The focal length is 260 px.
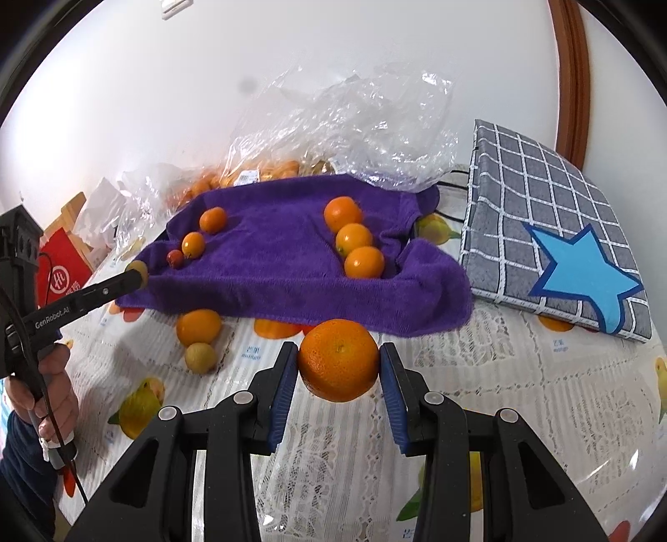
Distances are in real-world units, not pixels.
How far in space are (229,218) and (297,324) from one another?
0.759ft

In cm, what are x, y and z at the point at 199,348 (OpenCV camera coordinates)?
(-10.6, 4.9, 17.2)

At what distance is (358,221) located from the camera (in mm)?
251

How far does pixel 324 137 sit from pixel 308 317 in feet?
1.031

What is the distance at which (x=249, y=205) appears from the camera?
35.9 cm

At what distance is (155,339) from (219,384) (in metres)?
0.105

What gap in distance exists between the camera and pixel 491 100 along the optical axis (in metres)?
0.333

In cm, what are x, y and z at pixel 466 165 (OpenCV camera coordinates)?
(24.3, -22.6, 40.6)

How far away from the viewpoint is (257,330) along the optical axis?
20.4cm

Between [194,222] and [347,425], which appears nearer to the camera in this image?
[347,425]

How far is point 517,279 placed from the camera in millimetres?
172

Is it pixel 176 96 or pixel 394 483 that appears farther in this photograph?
pixel 176 96

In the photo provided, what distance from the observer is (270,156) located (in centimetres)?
41.1

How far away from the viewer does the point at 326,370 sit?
104 millimetres

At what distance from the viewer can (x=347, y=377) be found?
10.3 cm

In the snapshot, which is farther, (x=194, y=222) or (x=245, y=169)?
(x=245, y=169)

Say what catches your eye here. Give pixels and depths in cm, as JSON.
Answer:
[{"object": "large round orange tangerine", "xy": [339, 359], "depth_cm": 10.6}, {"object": "small pale yellow-brown fruit", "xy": [201, 357], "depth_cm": 17.0}, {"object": "blue star", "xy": [555, 234], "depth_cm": 20.3}, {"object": "loose orange fruit", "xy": [199, 326], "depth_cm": 18.4}, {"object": "fruit-printed plastic cloth", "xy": [480, 375], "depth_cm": 14.7}]

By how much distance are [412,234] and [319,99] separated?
1.090 feet
